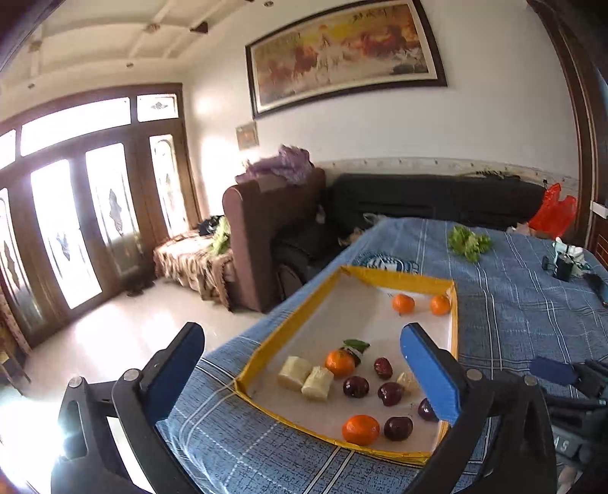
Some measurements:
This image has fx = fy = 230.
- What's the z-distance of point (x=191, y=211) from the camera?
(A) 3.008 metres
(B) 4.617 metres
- A
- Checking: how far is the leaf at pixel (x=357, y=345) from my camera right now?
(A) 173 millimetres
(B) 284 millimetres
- B
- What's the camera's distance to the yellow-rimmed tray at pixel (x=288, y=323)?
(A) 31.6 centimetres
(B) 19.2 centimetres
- A
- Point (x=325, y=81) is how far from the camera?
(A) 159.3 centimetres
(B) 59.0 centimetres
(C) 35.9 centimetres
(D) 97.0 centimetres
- A
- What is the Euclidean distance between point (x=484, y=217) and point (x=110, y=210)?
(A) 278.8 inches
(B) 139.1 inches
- B
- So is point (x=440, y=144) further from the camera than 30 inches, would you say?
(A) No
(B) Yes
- B
